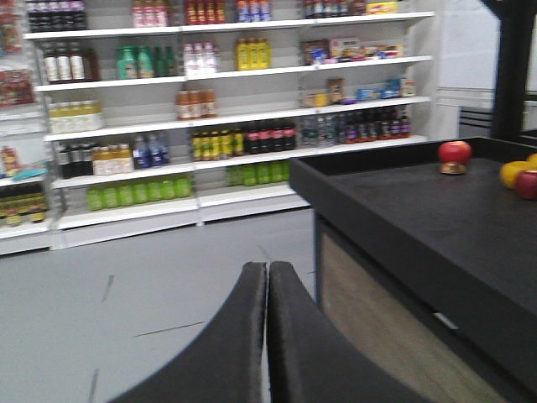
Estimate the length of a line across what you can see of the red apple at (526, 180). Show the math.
Physical size ≈ 6.8 cm
Edge pixels: (526, 170), (526, 198)
Size in pixels = 198 - 170 = 28 px
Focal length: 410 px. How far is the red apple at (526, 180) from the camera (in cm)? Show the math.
Distance = focal length · physical size / size in pixels = 410 · 6.8 / 28 = 99.6 cm
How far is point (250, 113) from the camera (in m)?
3.18
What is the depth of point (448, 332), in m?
0.74
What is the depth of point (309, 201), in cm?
116.8
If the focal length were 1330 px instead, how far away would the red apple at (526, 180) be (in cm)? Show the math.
Distance = focal length · physical size / size in pixels = 1330 · 6.8 / 28 = 323.0 cm
